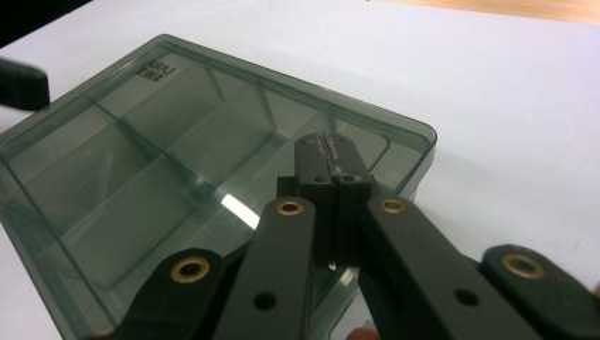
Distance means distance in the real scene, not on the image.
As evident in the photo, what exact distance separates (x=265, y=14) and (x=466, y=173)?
0.835 feet

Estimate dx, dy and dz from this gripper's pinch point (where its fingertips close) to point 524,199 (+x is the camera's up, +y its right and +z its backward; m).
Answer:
(-0.007, 0.096, -0.030)

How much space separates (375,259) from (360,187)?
20 mm

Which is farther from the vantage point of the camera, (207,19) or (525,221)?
(207,19)

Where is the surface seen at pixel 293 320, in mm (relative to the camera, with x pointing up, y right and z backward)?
(-23, -1, -46)

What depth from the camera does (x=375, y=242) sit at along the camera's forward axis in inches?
2.79

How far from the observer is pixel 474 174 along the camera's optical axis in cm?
15.5

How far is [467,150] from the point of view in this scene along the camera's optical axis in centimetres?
16.5

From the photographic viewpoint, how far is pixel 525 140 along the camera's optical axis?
0.534ft

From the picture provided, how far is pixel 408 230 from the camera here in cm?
6.8

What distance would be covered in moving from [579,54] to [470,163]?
12.0cm

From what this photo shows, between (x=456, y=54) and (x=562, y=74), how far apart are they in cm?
6.3

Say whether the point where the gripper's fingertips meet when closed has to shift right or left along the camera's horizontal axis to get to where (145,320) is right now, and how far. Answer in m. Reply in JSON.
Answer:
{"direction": "left", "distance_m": 0.033}

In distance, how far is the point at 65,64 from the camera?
0.33 metres

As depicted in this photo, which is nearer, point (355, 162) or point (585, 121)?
point (355, 162)

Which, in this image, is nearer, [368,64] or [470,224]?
[470,224]

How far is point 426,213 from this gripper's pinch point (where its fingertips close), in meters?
0.06

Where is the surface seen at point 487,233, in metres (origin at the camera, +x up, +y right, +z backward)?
(-0.028, 0.083, -0.136)

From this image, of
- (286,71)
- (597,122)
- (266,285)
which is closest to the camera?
(266,285)

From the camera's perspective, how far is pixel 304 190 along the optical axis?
8.6cm

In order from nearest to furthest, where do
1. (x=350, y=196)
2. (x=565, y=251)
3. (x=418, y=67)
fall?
(x=350, y=196) → (x=565, y=251) → (x=418, y=67)

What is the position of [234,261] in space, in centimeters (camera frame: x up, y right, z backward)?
(-2.0, -1.4, -6.6)

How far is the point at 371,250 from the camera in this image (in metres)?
0.08

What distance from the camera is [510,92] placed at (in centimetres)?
18.7

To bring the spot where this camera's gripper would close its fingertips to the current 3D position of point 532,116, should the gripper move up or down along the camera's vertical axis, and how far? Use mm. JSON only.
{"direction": "up", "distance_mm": 36}

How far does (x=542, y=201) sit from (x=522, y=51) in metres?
0.12

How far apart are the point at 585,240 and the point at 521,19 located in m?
0.19
